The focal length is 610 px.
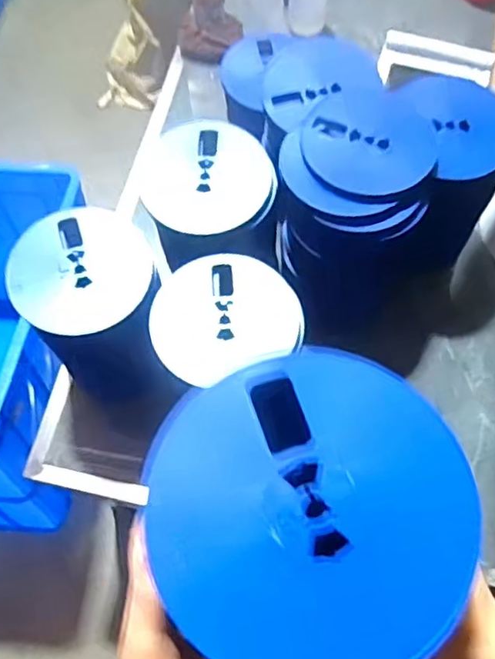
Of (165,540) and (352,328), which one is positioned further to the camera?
(352,328)

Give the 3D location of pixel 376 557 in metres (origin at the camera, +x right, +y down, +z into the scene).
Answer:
(0.066, 0.117, 0.299)

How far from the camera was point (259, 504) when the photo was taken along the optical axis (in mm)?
305

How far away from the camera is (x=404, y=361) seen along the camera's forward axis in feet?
3.197

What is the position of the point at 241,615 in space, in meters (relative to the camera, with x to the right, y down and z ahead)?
(-0.003, 0.143, 0.289)

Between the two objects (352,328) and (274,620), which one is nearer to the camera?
(274,620)

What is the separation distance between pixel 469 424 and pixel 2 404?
699 millimetres

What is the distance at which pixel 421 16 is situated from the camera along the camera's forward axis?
128.7cm

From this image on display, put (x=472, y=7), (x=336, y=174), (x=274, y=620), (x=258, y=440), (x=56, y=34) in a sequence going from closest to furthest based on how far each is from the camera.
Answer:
(x=274, y=620), (x=258, y=440), (x=336, y=174), (x=472, y=7), (x=56, y=34)

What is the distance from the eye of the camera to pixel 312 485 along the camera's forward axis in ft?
1.024

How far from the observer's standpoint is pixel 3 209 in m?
1.282

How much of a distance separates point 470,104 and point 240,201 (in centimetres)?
34.9

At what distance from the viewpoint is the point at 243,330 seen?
729mm

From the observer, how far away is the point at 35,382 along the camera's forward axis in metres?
1.029

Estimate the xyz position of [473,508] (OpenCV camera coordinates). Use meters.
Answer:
(0.118, 0.094, 0.307)

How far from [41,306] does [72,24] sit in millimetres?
1486

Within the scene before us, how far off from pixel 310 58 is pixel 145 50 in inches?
33.50

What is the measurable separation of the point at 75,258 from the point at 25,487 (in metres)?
0.437

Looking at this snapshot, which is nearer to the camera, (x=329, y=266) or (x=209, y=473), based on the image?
(x=209, y=473)

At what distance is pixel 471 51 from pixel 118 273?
857 mm

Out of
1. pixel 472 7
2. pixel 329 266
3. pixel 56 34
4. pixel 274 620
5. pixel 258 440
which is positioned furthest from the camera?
pixel 56 34

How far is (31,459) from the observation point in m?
0.906

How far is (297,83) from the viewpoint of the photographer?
36.27 inches
